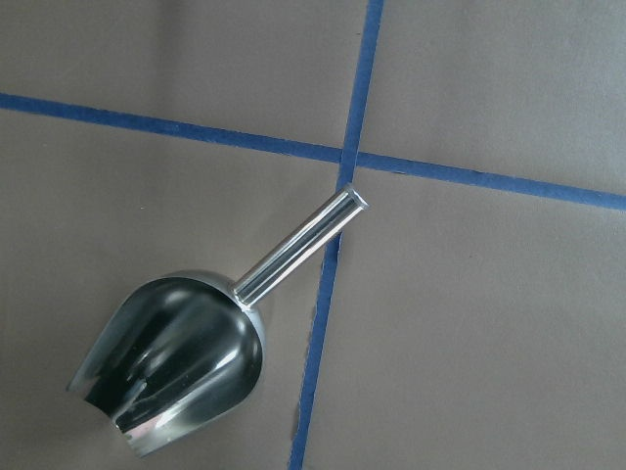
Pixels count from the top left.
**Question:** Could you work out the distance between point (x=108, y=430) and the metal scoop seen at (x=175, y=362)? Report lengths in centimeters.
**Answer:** About 8.9cm, straight-line.

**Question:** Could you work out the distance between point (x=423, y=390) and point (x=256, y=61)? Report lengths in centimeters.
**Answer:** About 25.6cm, straight-line.

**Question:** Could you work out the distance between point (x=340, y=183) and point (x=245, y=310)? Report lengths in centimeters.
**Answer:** About 10.7cm, straight-line.

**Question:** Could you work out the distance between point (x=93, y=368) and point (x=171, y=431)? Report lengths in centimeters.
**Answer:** About 6.6cm, straight-line.

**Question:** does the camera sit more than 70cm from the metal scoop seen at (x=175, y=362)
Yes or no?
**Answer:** No.

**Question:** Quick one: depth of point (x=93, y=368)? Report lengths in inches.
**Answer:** 11.6in or so.

